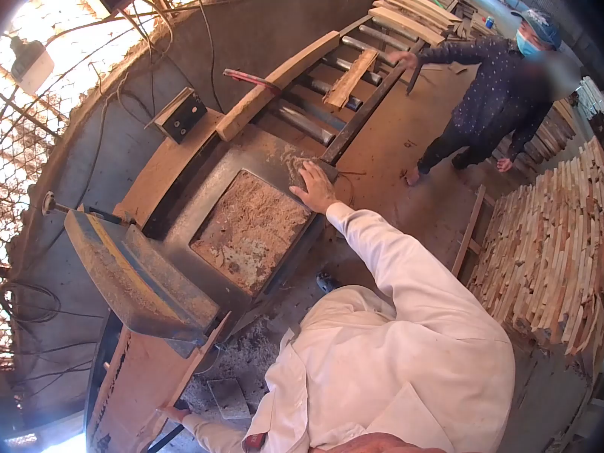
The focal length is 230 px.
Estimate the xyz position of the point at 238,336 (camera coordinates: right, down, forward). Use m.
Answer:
(-0.443, 0.772, 1.452)

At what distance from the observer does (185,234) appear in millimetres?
682

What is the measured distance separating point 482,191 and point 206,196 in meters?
2.03

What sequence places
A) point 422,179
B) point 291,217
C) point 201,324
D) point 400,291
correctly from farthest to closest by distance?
point 422,179 > point 291,217 > point 201,324 > point 400,291

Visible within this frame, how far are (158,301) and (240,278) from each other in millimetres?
278

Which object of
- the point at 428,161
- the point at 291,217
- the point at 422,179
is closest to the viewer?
the point at 291,217

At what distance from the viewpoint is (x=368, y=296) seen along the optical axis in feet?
1.95

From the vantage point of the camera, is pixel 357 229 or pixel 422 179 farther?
pixel 422 179

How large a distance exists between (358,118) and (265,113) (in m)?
0.36

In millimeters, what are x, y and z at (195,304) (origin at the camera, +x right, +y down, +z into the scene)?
(-254, 183, 488)

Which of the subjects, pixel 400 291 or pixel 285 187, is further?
pixel 285 187

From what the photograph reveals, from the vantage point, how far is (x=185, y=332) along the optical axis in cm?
42.9

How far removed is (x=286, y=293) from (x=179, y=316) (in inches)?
42.87

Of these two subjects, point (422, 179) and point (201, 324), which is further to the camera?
point (422, 179)

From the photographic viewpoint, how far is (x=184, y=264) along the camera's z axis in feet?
2.15

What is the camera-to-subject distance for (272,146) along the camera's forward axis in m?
0.74

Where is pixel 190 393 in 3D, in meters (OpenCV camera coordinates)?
(-0.921, 1.379, 1.387)

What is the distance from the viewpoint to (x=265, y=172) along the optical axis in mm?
720

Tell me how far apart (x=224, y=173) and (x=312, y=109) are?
0.40 meters

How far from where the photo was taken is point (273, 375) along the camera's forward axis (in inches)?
16.08

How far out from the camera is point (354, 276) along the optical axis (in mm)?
1461

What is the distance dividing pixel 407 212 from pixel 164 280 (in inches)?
64.50

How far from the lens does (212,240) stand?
0.69 meters
